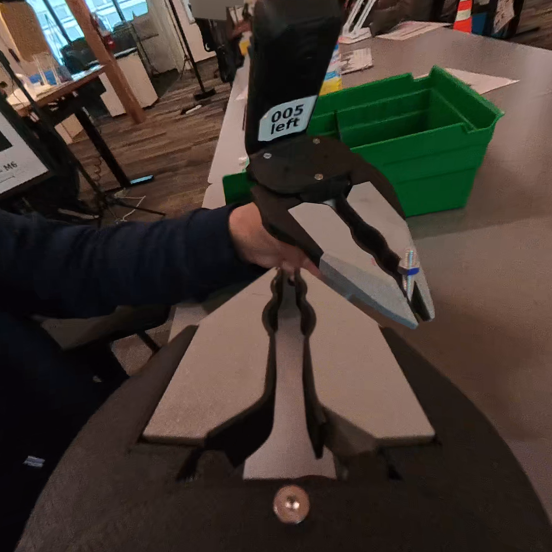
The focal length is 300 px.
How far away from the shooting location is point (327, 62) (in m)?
0.18

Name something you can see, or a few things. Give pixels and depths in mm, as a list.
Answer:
- nut [407, 270]: 158 mm
- green bin [416, 158]: 309 mm

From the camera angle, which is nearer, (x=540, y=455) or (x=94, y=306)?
(x=540, y=455)

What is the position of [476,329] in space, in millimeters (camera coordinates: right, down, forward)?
(169, 46, 238)

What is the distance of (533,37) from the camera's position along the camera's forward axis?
10.333ft

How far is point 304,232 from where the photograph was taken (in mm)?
181

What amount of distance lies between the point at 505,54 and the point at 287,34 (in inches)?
33.55

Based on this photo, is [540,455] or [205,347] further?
[540,455]

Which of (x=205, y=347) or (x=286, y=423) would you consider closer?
(x=205, y=347)

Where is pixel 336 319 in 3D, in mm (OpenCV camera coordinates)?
(21, 15, 98)

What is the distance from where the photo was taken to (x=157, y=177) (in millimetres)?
3049

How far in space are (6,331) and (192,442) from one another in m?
0.36

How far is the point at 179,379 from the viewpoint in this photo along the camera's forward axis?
0.251ft

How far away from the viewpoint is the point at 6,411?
275 millimetres

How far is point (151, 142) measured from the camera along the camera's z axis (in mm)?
4004

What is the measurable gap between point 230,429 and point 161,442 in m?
0.01

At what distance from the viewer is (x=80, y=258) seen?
369 millimetres

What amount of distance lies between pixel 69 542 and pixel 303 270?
0.351 feet
